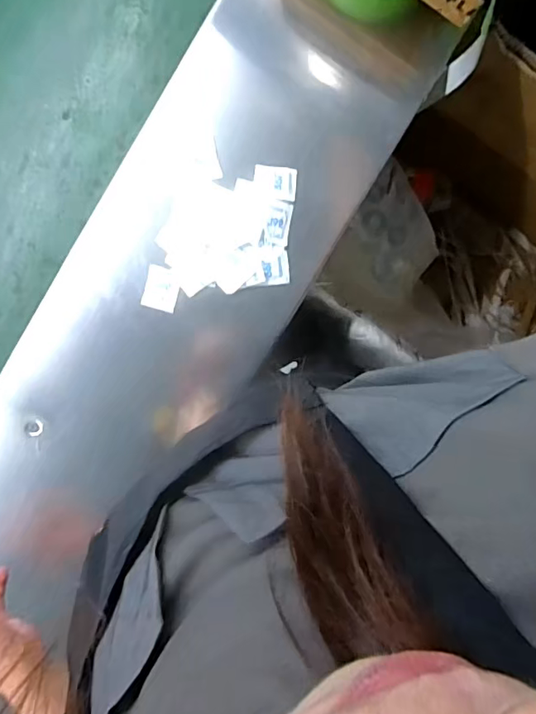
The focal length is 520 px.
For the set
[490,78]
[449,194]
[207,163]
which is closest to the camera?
[207,163]

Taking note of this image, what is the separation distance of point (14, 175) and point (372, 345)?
0.49 metres

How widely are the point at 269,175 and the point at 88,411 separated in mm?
324

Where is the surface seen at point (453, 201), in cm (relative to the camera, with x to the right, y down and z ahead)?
(45.1, -37.9, 125.8)

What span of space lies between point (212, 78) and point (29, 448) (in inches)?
17.27

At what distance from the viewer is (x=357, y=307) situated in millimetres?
943

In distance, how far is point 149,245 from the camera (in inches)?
21.68

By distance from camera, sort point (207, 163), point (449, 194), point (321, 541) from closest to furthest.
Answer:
1. point (321, 541)
2. point (207, 163)
3. point (449, 194)

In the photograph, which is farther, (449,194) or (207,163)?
(449,194)

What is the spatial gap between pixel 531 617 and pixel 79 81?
23.92 inches

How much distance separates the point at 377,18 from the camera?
56.1 cm

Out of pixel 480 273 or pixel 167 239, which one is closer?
pixel 167 239

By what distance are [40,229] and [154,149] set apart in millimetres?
154

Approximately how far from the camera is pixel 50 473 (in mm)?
577

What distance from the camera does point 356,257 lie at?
0.92 metres

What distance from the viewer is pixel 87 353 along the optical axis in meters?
0.56

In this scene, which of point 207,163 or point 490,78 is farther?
point 490,78

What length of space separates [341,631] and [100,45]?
59.7 centimetres

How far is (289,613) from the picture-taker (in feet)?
0.60

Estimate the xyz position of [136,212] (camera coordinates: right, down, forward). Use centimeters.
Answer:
(-13.8, -15.1, 54.2)

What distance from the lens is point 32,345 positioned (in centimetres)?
55.4

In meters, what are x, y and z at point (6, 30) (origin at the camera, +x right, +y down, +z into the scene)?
(-0.273, -0.341, 0.541)

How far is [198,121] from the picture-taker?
535mm
